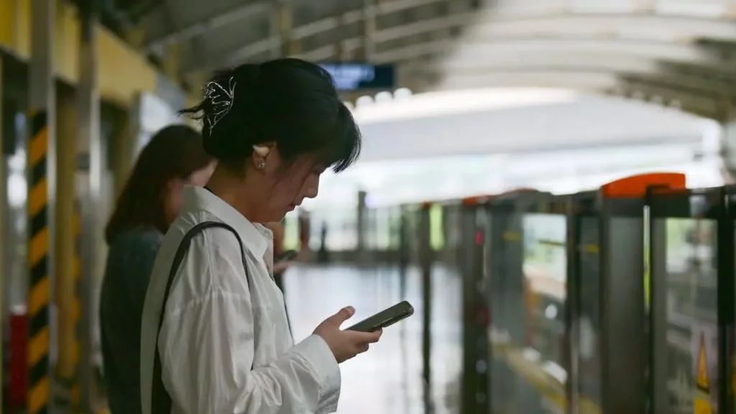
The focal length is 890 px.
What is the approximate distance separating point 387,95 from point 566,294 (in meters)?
13.4

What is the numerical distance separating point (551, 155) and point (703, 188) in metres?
21.3

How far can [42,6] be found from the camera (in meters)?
4.84

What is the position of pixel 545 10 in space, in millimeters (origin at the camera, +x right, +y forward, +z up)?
(2330, 11688, 2574)

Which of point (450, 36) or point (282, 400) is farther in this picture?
point (450, 36)

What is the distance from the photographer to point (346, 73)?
28.6 feet

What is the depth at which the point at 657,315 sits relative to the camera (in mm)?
2631

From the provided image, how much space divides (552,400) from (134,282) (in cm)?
210

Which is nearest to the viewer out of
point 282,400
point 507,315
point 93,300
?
point 282,400

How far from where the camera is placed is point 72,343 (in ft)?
22.6

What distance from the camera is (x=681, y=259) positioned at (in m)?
2.74

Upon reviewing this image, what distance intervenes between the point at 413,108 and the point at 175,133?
69.6 ft

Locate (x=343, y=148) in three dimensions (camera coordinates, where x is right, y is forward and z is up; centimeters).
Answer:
(-4, 161, 11)

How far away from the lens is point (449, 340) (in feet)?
26.5

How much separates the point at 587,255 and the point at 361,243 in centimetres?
1981

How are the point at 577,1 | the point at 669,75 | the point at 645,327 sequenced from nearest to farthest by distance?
1. the point at 645,327
2. the point at 577,1
3. the point at 669,75

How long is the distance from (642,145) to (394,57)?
10392 millimetres

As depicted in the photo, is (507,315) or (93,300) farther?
(93,300)

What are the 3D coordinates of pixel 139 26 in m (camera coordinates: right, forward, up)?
(-2.40, 9.35, 1.89)

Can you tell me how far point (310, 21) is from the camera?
11172 mm

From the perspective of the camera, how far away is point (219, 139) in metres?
1.58

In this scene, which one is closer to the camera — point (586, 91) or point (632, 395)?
point (632, 395)

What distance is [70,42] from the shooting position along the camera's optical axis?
260 inches
